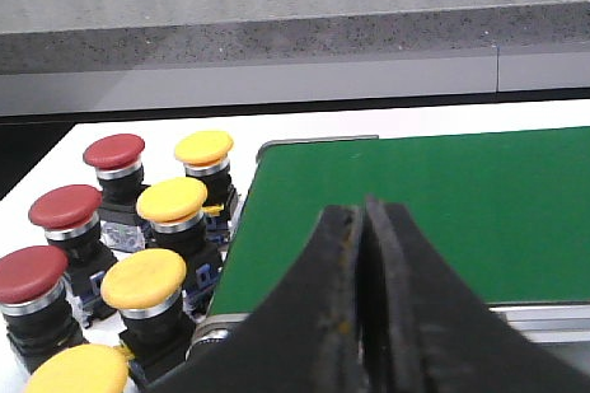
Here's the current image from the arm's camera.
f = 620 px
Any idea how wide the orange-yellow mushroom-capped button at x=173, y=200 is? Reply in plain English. I'd estimate 0.037 metres.
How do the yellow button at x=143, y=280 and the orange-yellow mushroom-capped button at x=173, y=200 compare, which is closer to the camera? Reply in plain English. It looks like the yellow button is nearer.
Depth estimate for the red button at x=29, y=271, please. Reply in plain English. Estimated at 0.299 metres.
